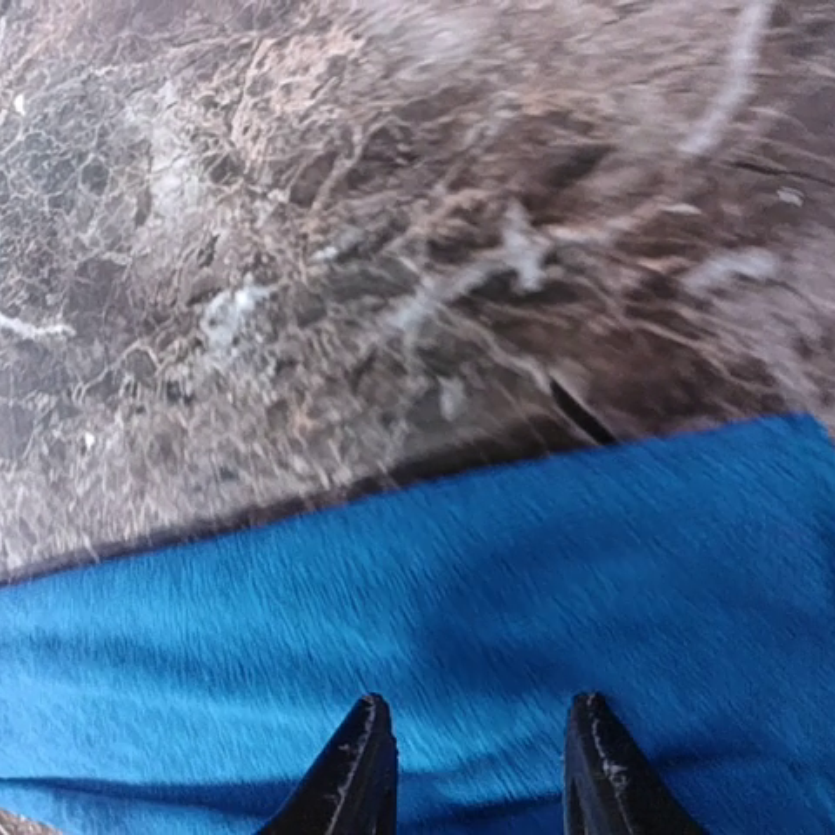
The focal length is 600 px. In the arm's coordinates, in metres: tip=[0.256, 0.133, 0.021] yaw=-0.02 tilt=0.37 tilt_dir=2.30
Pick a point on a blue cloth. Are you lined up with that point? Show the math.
Blue cloth: at (159, 691)
Spot straight below the gripper: (490, 696)
Offset right in the image ≈ -0.088 m
Offset up in the image ≈ -0.023 m
Image right, in the arm's axes = (cos(yaw), sin(yaw)) = (cos(-0.02), sin(-0.02)) = (1.000, -0.020)
Image up, in the arm's axes = (-sin(yaw), cos(yaw)) = (0.020, 1.000)
Move = offset right × image right + offset up × image up = -0.088 × (1.000, -0.020) + (-0.023) × (0.020, 1.000) = (-0.088, -0.021) m
New position = tip + move = (0.256, 0.133) + (-0.088, -0.021) = (0.168, 0.112) m
Length of the move = √((-0.088)² + (-0.021)²) = 0.090 m
Lined up (within 0.02 m)? 0.090 ≥ 0.02, so no
